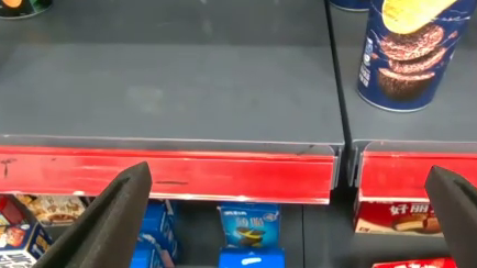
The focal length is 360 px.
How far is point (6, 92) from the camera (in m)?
0.320
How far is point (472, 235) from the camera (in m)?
0.098
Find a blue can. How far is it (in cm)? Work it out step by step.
Location: (419, 17)
Edges: (366, 37), (452, 52)
Size in pixels = √((452 − 366)² + (52 − 37)²) = 87 px
True size ≈ 6.2 cm
Depth = focal length × true size / size in pixels = 360 × 6.2 / 87 = 25.7 cm
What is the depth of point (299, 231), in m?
0.715
